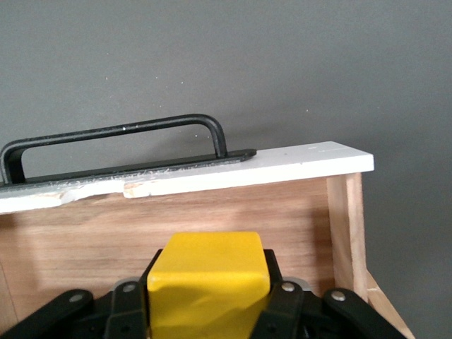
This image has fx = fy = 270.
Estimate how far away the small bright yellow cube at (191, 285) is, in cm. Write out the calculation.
Real size: about 4.8 cm
Edge pixels: (147, 285), (269, 285)
Size in the image = 269 - 147 = 122 px
Distance from the camera = focal length * real size / size in the image = 270 * 4.8 / 122 = 10.6 cm
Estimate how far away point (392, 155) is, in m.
0.321
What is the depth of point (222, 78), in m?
0.316
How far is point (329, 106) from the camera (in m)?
0.314
